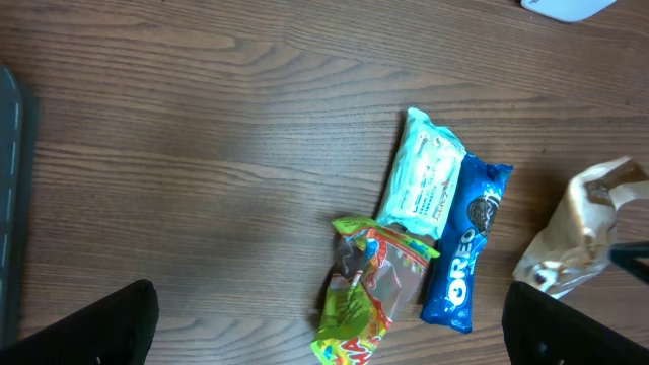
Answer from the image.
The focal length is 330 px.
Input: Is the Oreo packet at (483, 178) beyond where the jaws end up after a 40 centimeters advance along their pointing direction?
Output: no
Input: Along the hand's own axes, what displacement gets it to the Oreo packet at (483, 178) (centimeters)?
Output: 16.5 centimeters right, 7.5 centimeters down, 24.0 centimeters forward
